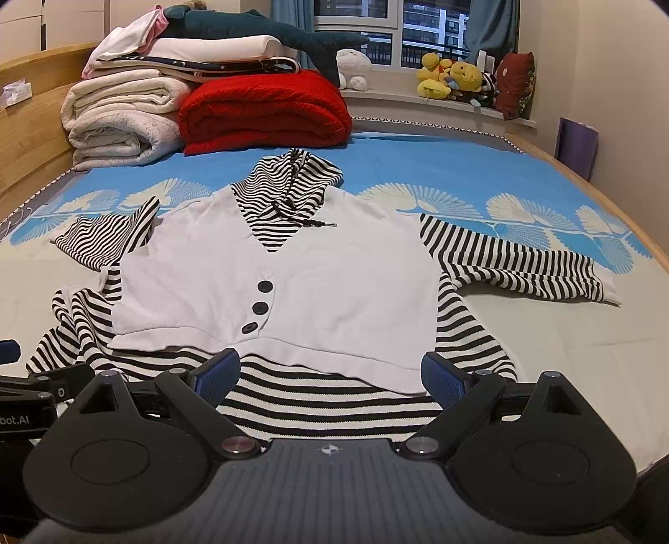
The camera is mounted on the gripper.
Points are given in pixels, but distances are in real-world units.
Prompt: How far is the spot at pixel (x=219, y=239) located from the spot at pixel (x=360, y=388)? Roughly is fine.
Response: 0.36 meters

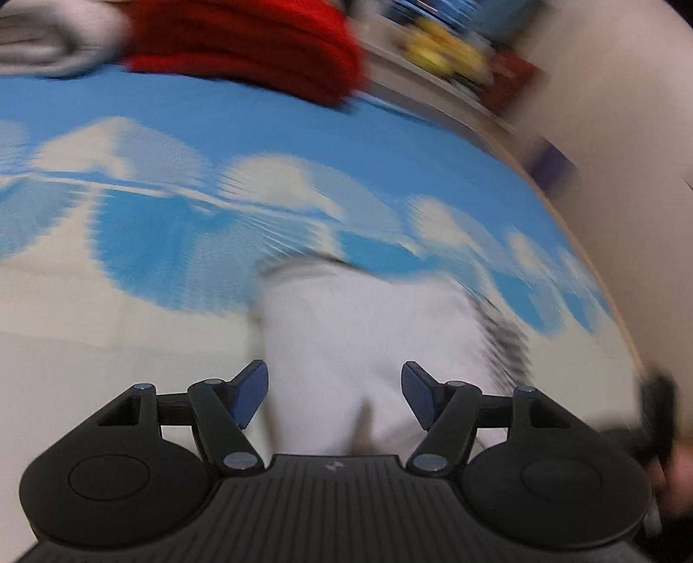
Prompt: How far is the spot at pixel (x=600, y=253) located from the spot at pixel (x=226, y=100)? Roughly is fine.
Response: 1.54 meters

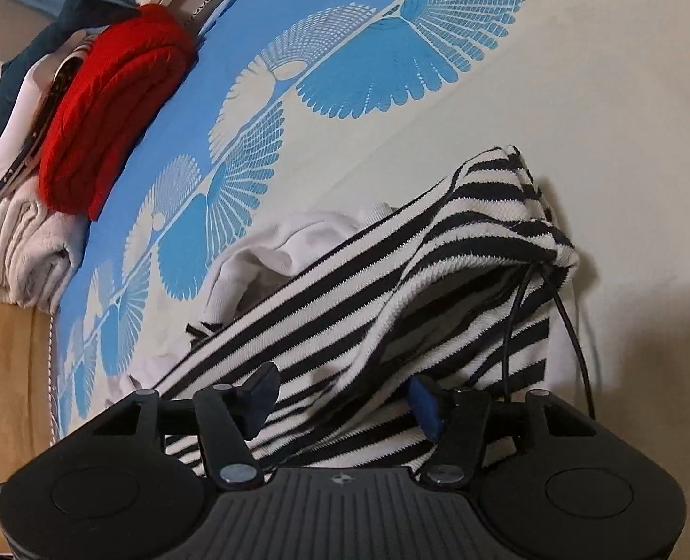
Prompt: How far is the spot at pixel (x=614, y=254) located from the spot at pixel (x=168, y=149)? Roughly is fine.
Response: 0.65 meters

